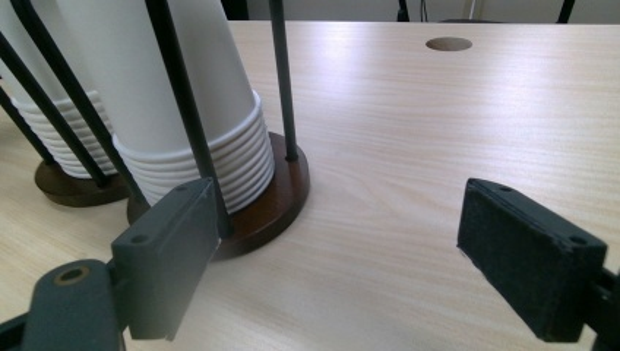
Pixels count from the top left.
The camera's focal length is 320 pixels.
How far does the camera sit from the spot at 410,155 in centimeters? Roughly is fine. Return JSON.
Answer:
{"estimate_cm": 21}
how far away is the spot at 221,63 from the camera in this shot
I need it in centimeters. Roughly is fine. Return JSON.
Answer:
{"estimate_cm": 13}
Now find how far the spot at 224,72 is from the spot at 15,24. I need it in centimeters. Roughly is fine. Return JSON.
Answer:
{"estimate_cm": 11}
